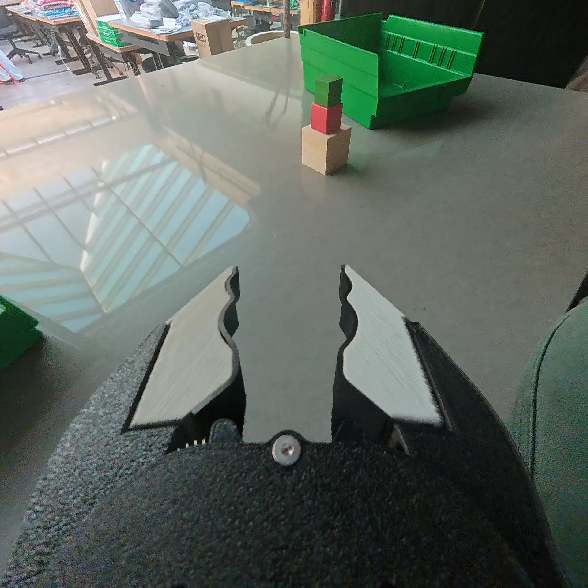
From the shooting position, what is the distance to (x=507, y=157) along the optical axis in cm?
37.4

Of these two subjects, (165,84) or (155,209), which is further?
(165,84)

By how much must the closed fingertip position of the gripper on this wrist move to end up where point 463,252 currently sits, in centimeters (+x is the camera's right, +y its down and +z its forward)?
(18.5, -3.1, 11.7)

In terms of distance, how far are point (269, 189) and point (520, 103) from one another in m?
0.54

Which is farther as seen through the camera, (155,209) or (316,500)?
(155,209)

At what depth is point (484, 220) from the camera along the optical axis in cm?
29.7

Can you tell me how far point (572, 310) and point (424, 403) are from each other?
24.8 cm

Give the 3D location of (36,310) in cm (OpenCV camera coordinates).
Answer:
(-26.1, 1.6, 25.0)

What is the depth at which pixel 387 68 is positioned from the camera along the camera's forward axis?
0.57 metres

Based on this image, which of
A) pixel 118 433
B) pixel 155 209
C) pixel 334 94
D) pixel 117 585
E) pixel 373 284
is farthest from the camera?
pixel 155 209

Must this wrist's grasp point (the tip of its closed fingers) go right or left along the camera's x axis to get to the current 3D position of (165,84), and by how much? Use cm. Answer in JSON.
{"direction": "left", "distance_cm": 33.8}

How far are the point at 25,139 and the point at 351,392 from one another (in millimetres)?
770

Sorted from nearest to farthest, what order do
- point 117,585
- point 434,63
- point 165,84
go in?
point 117,585
point 434,63
point 165,84

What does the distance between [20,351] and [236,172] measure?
330 millimetres

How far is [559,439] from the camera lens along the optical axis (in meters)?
0.14

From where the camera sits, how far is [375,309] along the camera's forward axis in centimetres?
10.0

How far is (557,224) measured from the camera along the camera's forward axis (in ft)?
0.94

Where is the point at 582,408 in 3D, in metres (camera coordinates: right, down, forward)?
(0.163, 0.065, 0.140)

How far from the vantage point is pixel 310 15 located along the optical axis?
6.444ft

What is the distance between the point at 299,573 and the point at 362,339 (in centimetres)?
5.9

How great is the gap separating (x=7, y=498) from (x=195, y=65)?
1012 millimetres

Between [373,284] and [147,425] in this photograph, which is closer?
[147,425]

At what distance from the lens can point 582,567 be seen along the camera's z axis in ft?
0.38

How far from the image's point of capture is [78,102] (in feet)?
1.97

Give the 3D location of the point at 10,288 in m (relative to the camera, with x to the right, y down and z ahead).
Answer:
(-0.308, -0.006, 0.268)

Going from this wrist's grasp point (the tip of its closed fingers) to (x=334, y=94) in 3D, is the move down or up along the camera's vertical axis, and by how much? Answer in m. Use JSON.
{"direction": "up", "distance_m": 0.236}

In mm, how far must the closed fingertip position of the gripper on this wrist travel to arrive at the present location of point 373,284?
127
